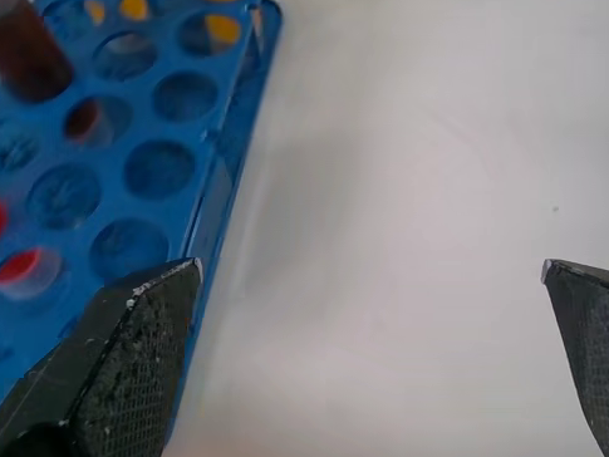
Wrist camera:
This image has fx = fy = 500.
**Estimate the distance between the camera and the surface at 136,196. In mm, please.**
184 mm

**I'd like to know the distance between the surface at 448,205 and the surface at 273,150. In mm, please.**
87 mm

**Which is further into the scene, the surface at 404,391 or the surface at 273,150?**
the surface at 273,150

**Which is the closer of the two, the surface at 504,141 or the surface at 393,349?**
the surface at 393,349

